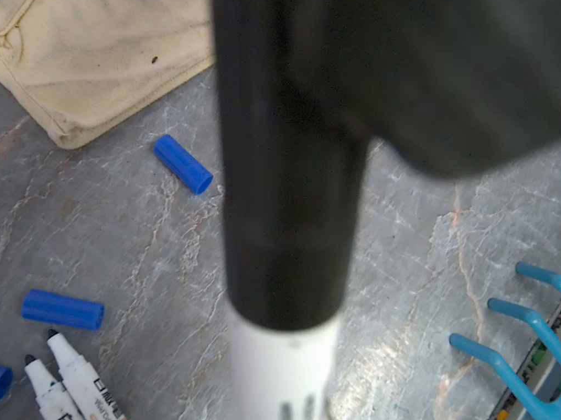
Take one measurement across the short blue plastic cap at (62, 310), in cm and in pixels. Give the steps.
Actual span: about 3.7 cm
Edge pixels: (24, 302), (102, 319)
Span in pixels = sqrt((102 - 24)^2 + (319 - 302)^2) = 80 px
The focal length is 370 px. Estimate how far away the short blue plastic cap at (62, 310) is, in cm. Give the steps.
Depth = focal length * actual span / span in pixels = 370 * 3.7 / 80 = 17.1 cm
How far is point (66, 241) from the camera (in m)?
0.196
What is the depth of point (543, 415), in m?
0.204
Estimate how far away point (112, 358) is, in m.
0.188
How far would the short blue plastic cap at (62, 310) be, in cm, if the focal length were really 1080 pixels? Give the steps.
Depth = focal length * actual span / span in pixels = 1080 * 3.7 / 80 = 50.0 cm
